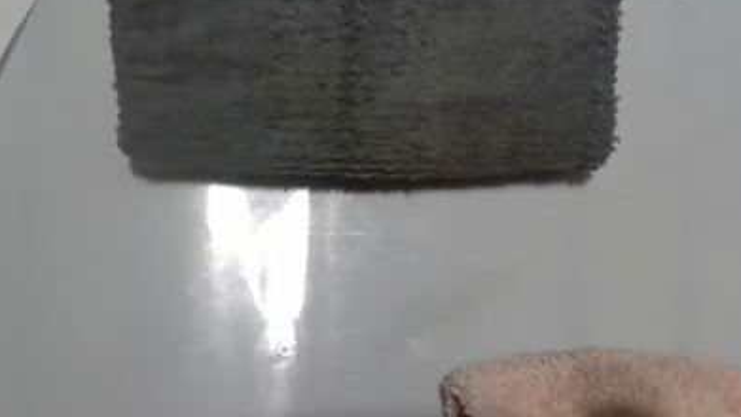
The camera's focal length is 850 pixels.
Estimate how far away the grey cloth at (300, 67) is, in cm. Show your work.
Physical span ≈ 18.3 cm
Edges: (116, 67), (614, 67)
Span in the image = 614 - 116 = 498 px
Distance = focal length · physical span / span in the image = 850 · 18.3 / 498 = 31.2 cm
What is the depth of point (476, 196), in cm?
35.8
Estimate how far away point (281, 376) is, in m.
0.352
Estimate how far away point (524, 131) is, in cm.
32.2
